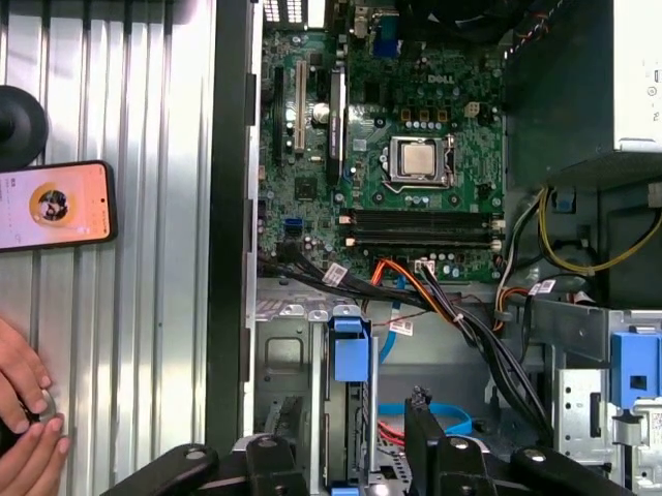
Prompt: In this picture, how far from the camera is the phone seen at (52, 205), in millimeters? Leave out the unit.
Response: 388

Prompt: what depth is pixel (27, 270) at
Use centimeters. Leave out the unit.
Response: 39.7

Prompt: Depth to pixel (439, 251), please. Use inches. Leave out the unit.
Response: 15.7

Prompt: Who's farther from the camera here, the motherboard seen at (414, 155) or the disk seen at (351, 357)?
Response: motherboard

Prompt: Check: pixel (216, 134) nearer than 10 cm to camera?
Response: nope

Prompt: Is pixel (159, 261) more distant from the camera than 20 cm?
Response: yep

